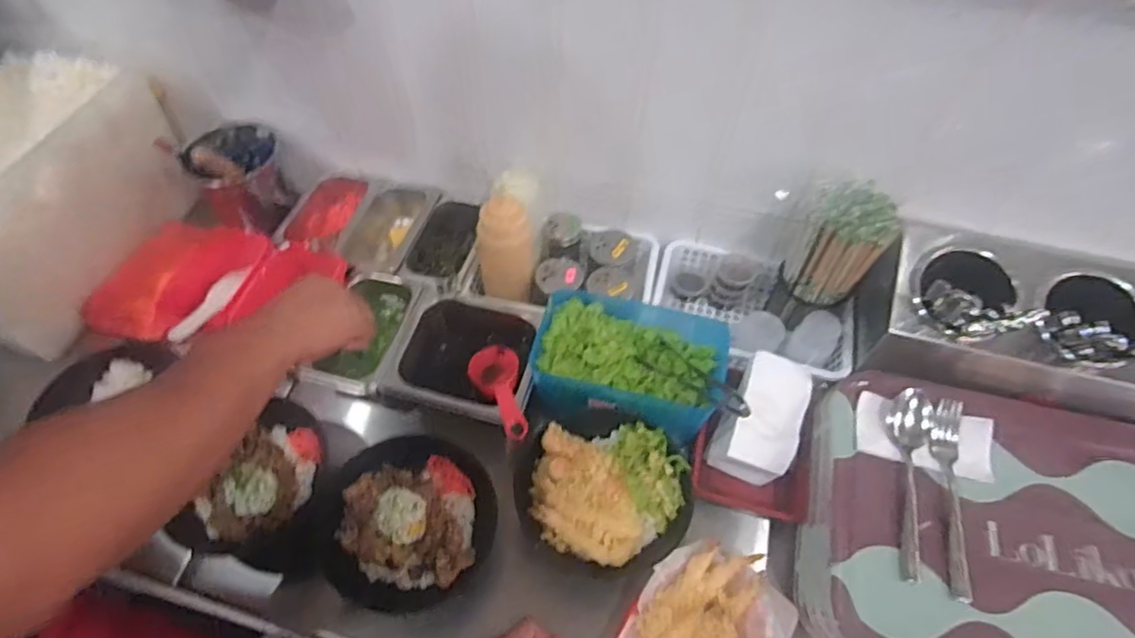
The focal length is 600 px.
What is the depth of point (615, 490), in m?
0.619
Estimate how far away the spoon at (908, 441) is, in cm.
59.8
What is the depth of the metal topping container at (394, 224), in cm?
87.0
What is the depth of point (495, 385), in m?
0.704
